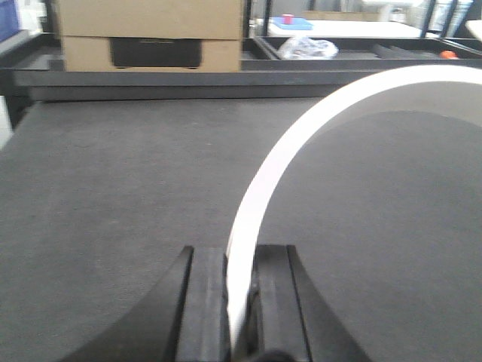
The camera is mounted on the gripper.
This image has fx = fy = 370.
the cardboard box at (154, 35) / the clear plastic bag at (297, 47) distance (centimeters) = 102
